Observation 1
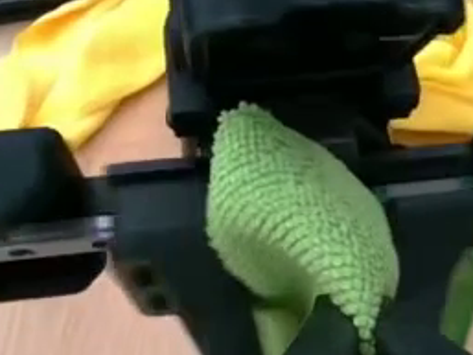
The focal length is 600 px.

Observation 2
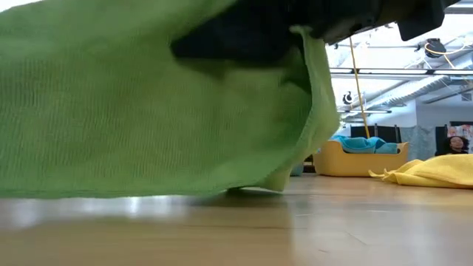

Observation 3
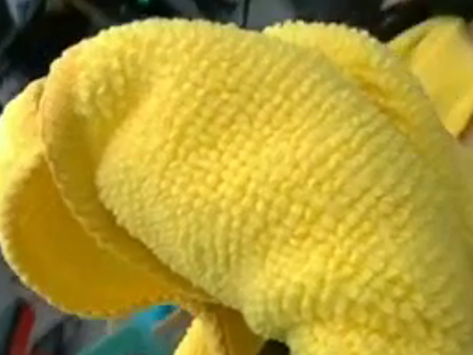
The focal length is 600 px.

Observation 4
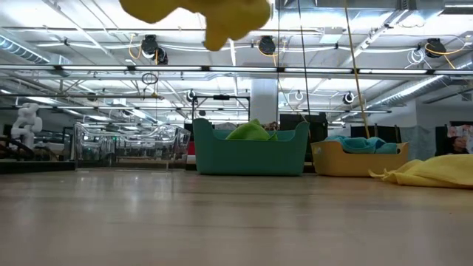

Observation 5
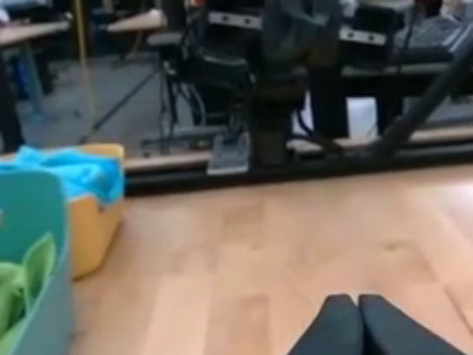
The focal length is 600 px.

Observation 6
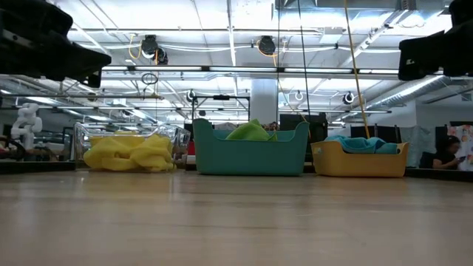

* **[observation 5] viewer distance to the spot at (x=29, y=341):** 0.354 metres
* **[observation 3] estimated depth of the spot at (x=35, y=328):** 3.338 metres
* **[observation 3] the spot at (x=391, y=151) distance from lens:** 0.078 metres
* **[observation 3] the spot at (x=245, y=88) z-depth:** 0.087 metres
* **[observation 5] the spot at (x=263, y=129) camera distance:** 0.755 metres
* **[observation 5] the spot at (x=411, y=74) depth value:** 1.066 metres
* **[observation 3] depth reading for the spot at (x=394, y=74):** 0.095 metres
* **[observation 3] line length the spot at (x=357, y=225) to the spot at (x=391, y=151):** 0.011 metres
